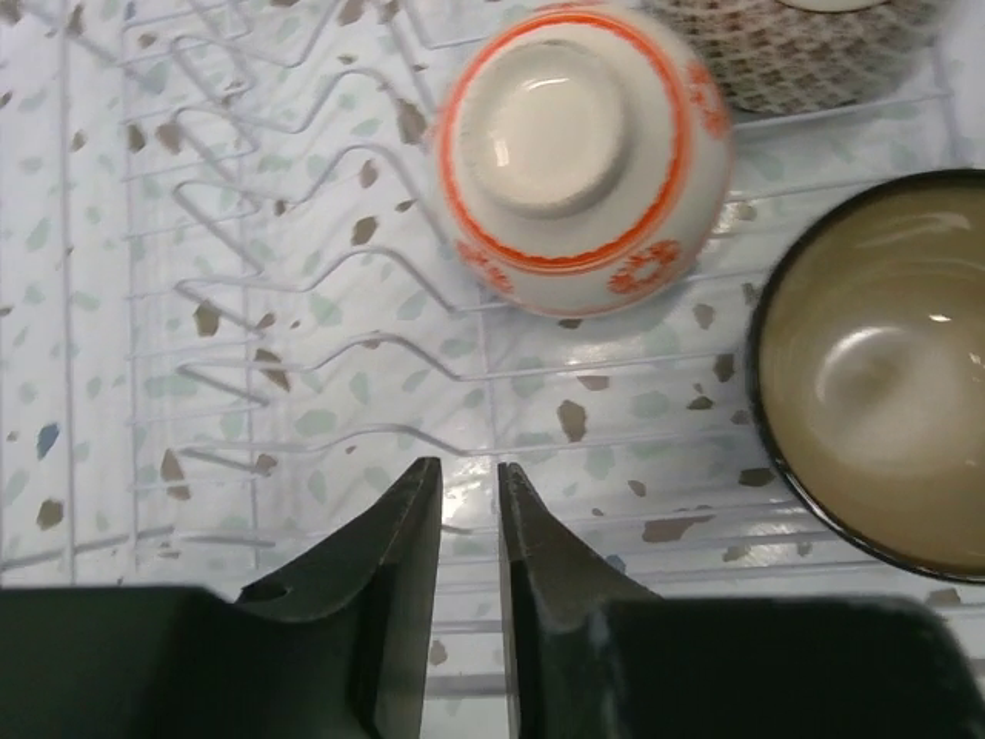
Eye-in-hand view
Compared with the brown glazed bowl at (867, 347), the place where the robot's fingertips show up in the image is lower.
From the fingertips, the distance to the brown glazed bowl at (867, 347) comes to 15.4 centimetres.
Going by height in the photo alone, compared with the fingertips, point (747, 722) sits lower.
